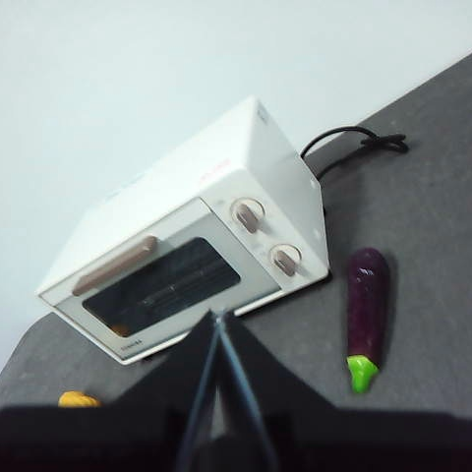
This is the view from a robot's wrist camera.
The lateral move that lines the hand up with the purple eggplant located at (369, 272) is 15.7 centimeters right.
The approach-axis offset between the TCP and the purple eggplant located at (369, 272) is 31.2 centimeters.
